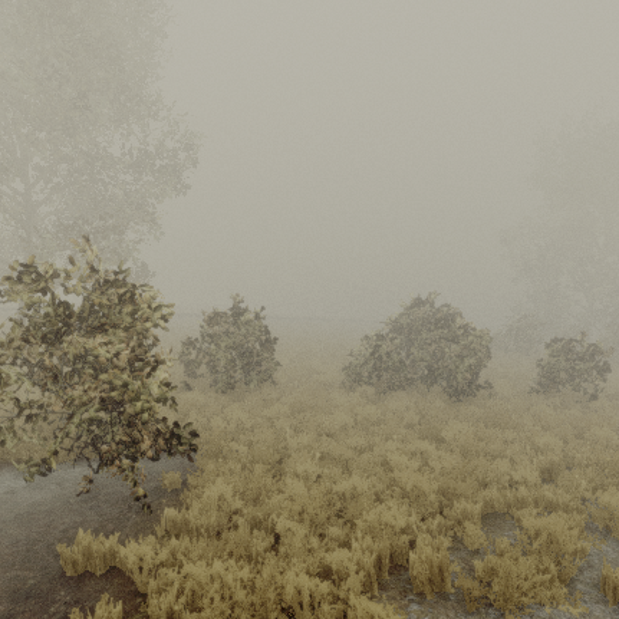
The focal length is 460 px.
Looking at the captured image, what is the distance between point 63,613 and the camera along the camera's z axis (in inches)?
163

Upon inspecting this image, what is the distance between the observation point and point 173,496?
6968 millimetres

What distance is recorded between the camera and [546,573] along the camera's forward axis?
524 centimetres

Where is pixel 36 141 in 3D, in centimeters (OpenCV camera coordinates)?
(-1027, -619, 1715)

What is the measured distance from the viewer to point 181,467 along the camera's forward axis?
8192 mm

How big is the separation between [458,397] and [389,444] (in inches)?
262

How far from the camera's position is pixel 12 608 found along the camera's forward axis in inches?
163

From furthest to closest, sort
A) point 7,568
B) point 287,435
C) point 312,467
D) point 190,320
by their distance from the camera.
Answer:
point 190,320 → point 287,435 → point 312,467 → point 7,568

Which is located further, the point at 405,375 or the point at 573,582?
the point at 405,375

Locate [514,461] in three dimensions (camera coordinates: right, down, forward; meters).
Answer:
(4.35, 3.32, 9.92)

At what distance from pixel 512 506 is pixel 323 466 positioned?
3044 millimetres

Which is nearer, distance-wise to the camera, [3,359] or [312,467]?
[3,359]

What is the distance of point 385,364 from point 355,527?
9848mm

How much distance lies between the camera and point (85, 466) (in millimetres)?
7868

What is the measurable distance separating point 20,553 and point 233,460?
3533 mm

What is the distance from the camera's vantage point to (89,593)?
4.48 meters

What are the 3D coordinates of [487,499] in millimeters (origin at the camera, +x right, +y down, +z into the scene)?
(2884, 3139, 7483)

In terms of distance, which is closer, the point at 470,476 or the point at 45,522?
the point at 45,522

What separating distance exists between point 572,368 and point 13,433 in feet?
55.9

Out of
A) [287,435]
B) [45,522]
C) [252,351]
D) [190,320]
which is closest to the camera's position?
[45,522]

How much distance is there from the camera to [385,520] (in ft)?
19.2
